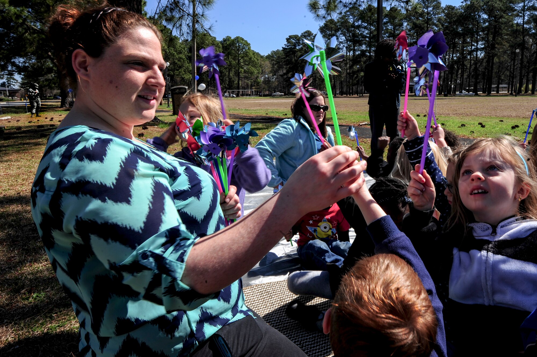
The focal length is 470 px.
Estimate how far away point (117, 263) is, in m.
0.624
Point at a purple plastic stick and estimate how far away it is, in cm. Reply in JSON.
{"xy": [429, 121], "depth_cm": 94.3}
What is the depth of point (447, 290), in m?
1.025
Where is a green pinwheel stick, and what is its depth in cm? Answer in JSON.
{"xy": [329, 96], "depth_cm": 79.9}
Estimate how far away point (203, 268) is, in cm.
63.2
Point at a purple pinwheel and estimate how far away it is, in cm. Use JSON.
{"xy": [429, 51], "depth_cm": 93.9}
